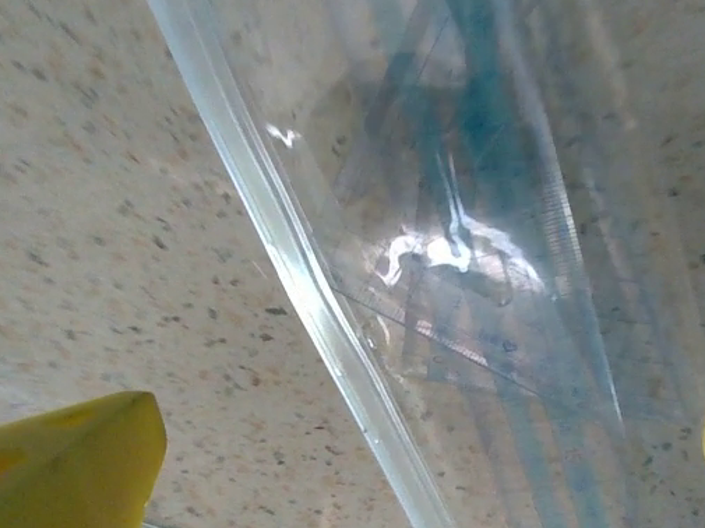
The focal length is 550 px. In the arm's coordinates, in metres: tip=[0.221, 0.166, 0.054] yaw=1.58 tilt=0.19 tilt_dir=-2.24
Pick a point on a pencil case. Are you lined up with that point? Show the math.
Pencil case: at (450, 196)
Where the gripper would land: (455, 306)
Gap right in the picture ~ -0.001 m
Gap up in the picture ~ 0.028 m
Picture right, in the arm's axes = (cos(yaw), sin(yaw)) = (cos(1.58), sin(1.58)) = (-0.009, 1.000)
Picture up, in the arm's axes = (-sin(yaw), cos(yaw)) = (-1.000, -0.009)
Move = gap right * picture right + gap up * picture up = -0.001 * (-0.009, 1.000) + 0.028 * (-1.000, -0.009) = (-0.028, -0.001) m
New position = tip + move = (0.221, 0.166) + (-0.028, -0.001) = (0.193, 0.165) m
Distance to move = sqrt((-0.028)**2 + (-0.001)**2) = 0.028 m
Lined up (within 0.02 m)? 0.028 >= 0.02, so no
